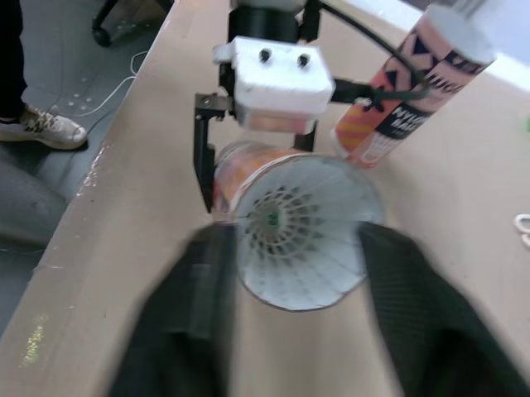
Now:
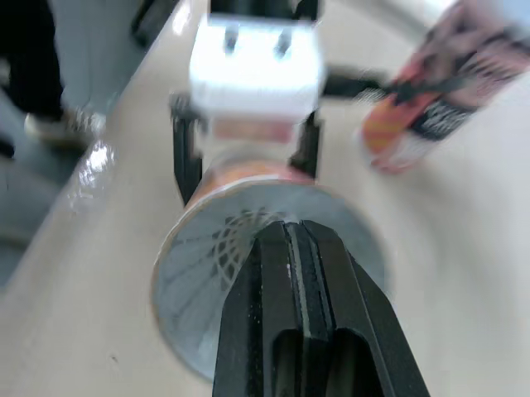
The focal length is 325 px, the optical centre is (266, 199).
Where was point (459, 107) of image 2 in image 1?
[415, 112]
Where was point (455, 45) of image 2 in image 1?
[413, 63]
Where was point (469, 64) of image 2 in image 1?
[425, 79]
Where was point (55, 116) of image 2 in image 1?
[15, 117]
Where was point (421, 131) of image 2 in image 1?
[387, 131]
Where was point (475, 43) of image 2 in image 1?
[429, 62]
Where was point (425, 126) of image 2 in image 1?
[390, 127]
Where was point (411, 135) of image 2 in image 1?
[379, 135]
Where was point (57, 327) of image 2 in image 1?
[88, 301]
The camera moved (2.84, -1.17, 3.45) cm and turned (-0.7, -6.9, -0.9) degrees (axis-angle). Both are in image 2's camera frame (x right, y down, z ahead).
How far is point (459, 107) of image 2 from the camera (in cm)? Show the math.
Same point in image 1: (415, 112)
Lens distortion: small
Without the rotation = (415, 112) rotated by (0.7, 6.9, 0.9) degrees = (468, 105)
Shift in x = 468 - 459 = 9 px, too small to triangulate
Depth by eye: about 20.3 cm
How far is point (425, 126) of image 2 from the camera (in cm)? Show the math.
Same point in image 1: (390, 127)
Lens distortion: small
Without the rotation = (390, 127) rotated by (0.7, 6.9, 0.9) degrees = (439, 121)
Shift in x = 439 - 425 = 14 px
Pixels from centre = 439 - 266 = 173 px
Depth = (focal length * move right - pixels from centre * move ahead) / shift = (325 * 2.84 - 173 * 3.45) / 14 = (923 - 596.85) / 14 = 326.15 / 14 = 23.3 cm
